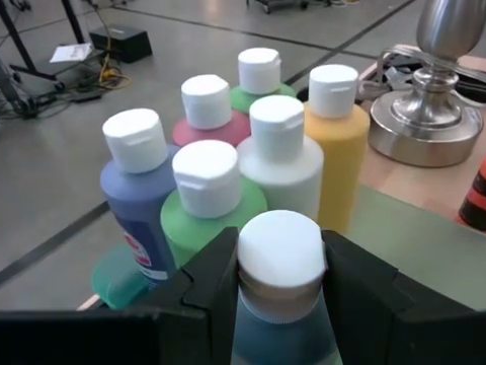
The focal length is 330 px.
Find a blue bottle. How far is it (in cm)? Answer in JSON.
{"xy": [137, 177], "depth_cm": 16.2}
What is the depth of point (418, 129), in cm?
36.6
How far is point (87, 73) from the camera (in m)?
2.750
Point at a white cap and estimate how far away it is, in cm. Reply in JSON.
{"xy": [132, 130], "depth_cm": 15.2}
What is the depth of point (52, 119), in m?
2.280
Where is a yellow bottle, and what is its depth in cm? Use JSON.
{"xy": [337, 121], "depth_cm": 19.0}
